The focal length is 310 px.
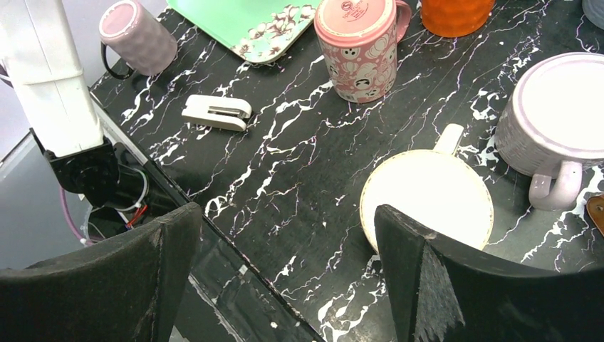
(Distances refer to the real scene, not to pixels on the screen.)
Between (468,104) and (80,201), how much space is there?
59.2 centimetres

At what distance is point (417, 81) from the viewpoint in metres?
0.399

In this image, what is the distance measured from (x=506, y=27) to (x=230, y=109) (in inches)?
14.80

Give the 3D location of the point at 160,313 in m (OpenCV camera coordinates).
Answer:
(-0.049, 0.048, 0.107)

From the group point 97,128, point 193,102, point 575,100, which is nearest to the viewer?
point 575,100

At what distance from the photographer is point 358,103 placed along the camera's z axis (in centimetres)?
41.1

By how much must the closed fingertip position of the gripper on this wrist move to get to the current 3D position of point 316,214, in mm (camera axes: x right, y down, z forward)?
(25, 32, 233)

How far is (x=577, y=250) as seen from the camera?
0.979 ft

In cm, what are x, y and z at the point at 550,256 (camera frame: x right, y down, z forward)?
(24.6, 8.2, 30.3)

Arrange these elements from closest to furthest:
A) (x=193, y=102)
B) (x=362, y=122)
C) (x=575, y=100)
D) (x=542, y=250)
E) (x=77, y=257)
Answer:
(x=77, y=257) < (x=575, y=100) < (x=542, y=250) < (x=362, y=122) < (x=193, y=102)

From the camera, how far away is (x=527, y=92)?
0.896 feet

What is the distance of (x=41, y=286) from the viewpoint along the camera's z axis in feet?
0.191

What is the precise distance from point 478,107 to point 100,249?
15.75 inches

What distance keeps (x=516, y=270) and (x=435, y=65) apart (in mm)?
388

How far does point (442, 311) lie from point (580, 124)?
27.3cm

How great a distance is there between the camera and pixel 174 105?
1.653ft

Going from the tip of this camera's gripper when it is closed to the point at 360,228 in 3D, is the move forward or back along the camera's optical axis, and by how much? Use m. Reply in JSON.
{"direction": "forward", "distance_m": 0.213}

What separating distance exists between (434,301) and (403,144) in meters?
0.315

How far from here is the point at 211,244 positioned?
0.412 m

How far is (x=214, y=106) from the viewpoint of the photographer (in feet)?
1.453

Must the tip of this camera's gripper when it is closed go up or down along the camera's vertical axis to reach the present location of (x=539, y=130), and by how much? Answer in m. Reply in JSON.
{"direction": "up", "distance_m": 0.055}

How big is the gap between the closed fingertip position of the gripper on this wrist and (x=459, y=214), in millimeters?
154

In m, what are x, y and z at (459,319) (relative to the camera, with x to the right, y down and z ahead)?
(0.037, 0.034, 0.071)

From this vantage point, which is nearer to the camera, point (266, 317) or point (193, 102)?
point (266, 317)

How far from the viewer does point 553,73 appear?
0.894 ft

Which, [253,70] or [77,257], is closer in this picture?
[77,257]

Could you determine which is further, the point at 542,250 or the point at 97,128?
the point at 97,128
